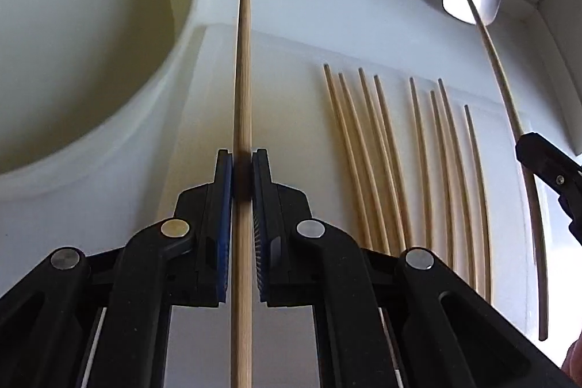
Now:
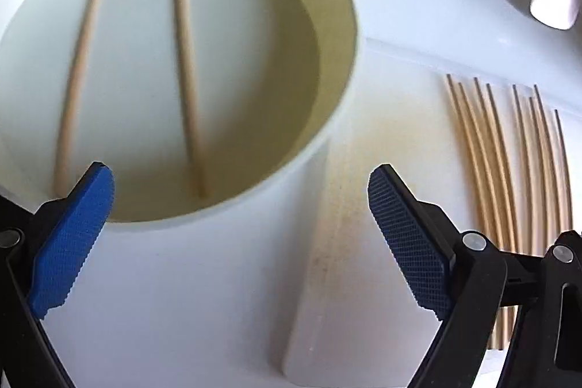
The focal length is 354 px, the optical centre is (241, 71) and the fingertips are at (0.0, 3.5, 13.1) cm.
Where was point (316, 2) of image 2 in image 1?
out of view
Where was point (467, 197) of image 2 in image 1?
[341, 193]
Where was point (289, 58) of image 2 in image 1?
[142, 42]
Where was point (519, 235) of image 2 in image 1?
[412, 233]
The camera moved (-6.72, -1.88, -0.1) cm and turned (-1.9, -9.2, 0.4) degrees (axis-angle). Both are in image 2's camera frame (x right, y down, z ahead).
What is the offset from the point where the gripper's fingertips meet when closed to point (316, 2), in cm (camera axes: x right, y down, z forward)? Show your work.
In image 1: out of view, so can't triangulate
Depth: about 27.1 cm
Right of the camera: about 5.9 cm
Down from the camera: about -5.5 cm
Offset = (right, down, depth) - fingertips = (5.9, -5.5, 27.1) - (0.0, 3.5, 13.1) = (5.9, -9.0, 14.0) cm
Is that point where the fingertips would close? no
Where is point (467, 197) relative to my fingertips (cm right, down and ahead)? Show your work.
In image 1: (341, 193)
Lens distortion: too large to triangulate
Depth: about 21.9 cm
Right of the camera: about 17.3 cm
Down from the camera: about 9.7 cm
Offset = (right, down, depth) - fingertips = (17.3, 9.7, 21.9) - (0.0, 3.5, 13.1) = (17.3, 6.2, 8.8) cm
Is that point where the fingertips would close? no
